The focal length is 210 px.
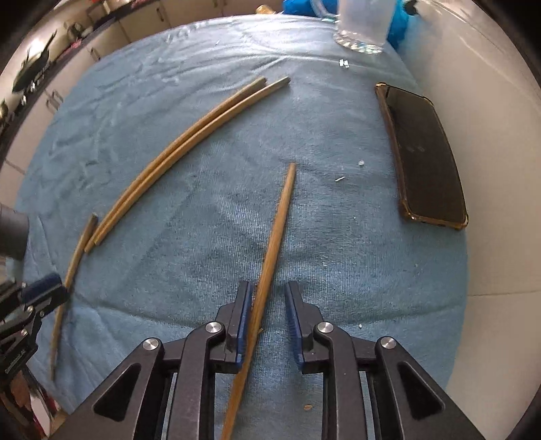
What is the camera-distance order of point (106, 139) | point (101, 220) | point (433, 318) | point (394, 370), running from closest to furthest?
point (394, 370)
point (433, 318)
point (101, 220)
point (106, 139)

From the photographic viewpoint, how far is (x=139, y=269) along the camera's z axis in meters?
0.133

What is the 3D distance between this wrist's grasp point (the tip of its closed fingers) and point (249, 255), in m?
0.026

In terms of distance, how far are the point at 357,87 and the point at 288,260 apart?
194 millimetres

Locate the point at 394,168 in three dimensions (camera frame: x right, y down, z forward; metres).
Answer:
(0.106, -0.054, 0.142)

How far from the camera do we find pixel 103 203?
0.148 m

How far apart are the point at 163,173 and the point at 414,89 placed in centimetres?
30.7

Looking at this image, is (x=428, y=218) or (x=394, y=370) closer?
(x=394, y=370)

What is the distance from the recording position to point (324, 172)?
0.143 m

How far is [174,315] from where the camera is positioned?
12.5cm

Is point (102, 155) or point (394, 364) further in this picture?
point (102, 155)

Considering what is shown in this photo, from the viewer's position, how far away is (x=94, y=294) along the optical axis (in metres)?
0.129

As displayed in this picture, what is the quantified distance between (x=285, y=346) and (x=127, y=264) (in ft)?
0.427

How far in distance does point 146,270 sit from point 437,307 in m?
0.224

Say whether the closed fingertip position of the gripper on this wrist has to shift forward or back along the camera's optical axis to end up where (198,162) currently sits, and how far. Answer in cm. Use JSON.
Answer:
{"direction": "forward", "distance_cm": 2.1}

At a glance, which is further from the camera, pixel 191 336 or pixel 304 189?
pixel 304 189

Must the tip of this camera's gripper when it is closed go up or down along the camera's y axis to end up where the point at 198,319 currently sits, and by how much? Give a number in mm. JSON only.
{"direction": "down", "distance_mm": 19}

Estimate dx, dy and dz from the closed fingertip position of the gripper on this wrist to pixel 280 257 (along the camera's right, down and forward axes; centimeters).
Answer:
(0.8, -2.2, 0.2)

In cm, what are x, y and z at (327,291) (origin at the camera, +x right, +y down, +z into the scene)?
(3.9, 3.6, 12.4)

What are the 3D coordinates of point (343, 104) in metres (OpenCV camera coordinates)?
(0.073, -0.123, 0.159)

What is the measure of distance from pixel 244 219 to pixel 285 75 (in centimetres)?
16.3

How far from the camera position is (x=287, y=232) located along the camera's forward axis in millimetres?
135

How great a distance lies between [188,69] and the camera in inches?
7.25

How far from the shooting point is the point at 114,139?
165 millimetres

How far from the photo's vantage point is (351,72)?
0.171 meters

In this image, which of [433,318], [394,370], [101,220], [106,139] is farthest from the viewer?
[106,139]

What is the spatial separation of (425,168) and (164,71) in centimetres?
32.4
